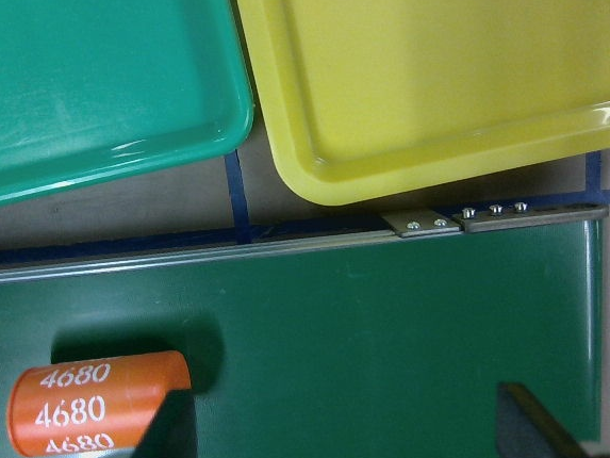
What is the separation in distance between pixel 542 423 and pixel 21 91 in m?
0.331

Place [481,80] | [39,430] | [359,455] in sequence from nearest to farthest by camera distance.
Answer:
[39,430] → [359,455] → [481,80]

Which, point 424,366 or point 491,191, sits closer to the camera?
point 424,366

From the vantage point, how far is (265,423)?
28.6 cm

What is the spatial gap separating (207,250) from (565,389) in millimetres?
219

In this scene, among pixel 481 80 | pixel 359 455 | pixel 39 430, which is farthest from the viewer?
pixel 481 80

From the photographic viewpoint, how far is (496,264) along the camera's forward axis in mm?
268

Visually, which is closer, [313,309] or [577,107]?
[313,309]

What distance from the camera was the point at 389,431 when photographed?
0.288 metres

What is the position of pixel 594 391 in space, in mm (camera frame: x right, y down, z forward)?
(167, 94, 286)

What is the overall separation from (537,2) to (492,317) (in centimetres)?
19.5

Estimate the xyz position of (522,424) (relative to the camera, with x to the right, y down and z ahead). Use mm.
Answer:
(56, 50, 128)

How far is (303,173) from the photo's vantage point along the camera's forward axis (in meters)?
0.295

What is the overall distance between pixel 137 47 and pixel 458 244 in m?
0.225

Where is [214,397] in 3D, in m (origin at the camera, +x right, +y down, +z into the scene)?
(-0.051, 0.096, 0.283)

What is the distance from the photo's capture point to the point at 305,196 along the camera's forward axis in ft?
0.979

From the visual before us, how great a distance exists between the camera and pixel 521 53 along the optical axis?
30.8 cm

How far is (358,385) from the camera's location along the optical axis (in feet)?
0.926

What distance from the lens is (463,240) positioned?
0.265m

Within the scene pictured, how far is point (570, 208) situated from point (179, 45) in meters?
0.247

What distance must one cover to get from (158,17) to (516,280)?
0.261 meters

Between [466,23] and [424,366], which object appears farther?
[466,23]

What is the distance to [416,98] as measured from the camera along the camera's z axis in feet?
1.029
